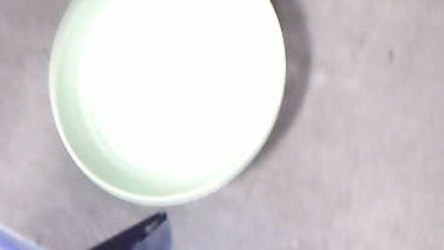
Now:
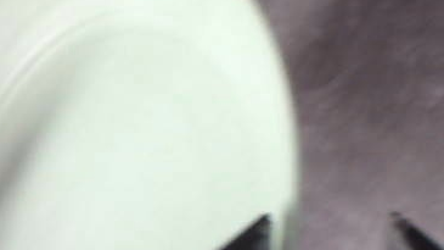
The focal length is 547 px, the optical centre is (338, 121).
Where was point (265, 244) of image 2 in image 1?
on the gripper
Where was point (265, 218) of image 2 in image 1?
on the gripper
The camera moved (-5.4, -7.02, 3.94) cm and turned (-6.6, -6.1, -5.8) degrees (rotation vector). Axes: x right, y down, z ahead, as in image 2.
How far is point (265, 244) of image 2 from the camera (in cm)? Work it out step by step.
In image 1: it moves with the camera, so can't triangulate
Depth by eye: about 11.5 cm
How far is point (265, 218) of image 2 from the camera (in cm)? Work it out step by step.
In image 1: it moves with the camera, so can't triangulate
Depth by eye: about 12.4 cm
